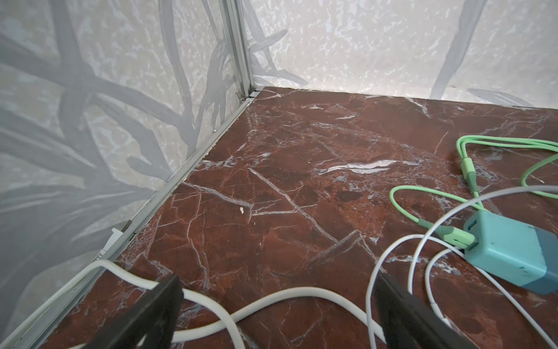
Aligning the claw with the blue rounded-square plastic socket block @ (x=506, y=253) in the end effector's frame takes 16.5 centimetres right and 2.2 centimetres down.
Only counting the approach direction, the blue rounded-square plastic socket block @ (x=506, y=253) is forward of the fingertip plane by 3.6 centimetres.
